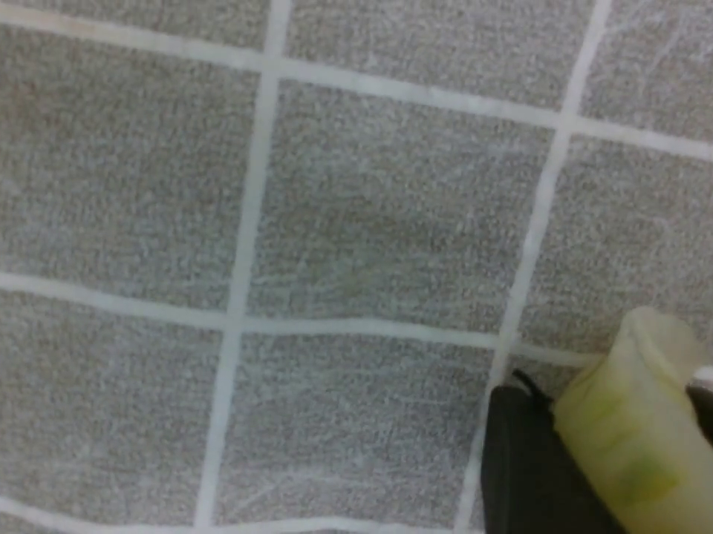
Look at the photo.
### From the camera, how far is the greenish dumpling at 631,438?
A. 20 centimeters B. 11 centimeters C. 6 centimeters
B.

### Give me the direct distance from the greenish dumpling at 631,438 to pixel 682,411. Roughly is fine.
1 centimeter

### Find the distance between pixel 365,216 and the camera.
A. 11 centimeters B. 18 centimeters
A.

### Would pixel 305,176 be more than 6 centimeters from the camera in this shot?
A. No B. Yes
B.

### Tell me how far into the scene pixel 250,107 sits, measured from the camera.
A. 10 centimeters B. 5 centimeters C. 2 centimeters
A.

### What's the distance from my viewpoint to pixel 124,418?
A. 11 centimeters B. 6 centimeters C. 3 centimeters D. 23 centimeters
A.

